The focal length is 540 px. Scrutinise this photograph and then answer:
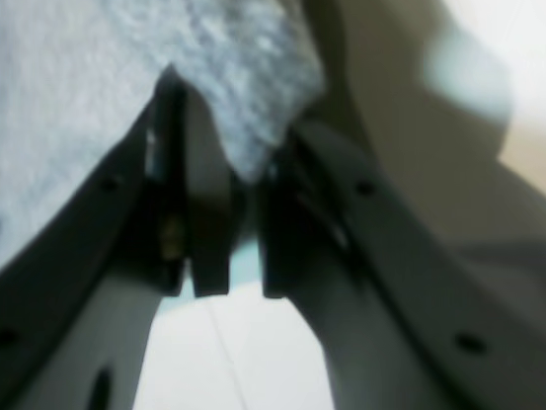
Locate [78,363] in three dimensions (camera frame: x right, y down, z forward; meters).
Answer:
(-0.023, 0.018, 0.063)

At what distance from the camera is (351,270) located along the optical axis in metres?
0.074

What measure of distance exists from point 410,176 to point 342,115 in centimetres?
1.9

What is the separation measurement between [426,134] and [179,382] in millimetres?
131

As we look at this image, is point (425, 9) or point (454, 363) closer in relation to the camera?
point (454, 363)

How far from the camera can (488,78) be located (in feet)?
0.298

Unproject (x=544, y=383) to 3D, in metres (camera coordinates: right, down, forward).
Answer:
(0.026, 0.017, 0.056)

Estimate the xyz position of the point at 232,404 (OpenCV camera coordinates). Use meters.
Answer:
(-0.013, 0.060, 0.171)

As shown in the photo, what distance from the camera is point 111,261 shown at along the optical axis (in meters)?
0.070

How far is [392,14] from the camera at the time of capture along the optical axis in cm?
10.0

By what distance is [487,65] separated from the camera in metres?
0.090

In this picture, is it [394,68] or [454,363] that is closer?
[454,363]

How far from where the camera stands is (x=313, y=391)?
143 millimetres

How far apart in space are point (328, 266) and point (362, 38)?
0.159 feet

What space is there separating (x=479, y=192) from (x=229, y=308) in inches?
3.37

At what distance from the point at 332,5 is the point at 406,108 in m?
0.025

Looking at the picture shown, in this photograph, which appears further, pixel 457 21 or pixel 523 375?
pixel 457 21

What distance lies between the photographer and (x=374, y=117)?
10.9 cm

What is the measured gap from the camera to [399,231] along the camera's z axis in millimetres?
75

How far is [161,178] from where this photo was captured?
8.9 cm
